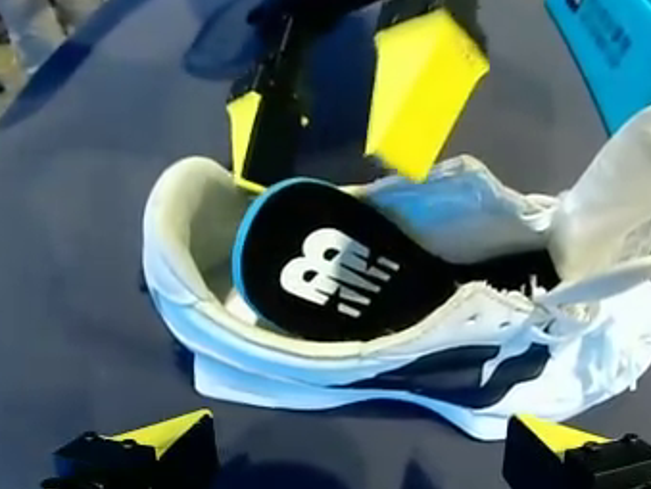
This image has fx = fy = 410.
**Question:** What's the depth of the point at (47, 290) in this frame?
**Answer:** Around 22.5 cm.

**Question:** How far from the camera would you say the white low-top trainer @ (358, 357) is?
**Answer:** The camera is 13.3 cm from the white low-top trainer @ (358, 357).

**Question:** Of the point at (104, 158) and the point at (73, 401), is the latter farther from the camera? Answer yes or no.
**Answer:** No.

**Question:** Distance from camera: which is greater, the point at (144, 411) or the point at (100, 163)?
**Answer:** Looks like the point at (100, 163).

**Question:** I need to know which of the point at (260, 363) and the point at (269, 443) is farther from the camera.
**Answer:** The point at (269, 443) is more distant.

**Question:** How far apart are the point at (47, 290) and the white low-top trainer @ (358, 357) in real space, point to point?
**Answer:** Approximately 22.0 cm.

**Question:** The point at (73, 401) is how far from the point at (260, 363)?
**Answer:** My estimate is 14.2 cm.

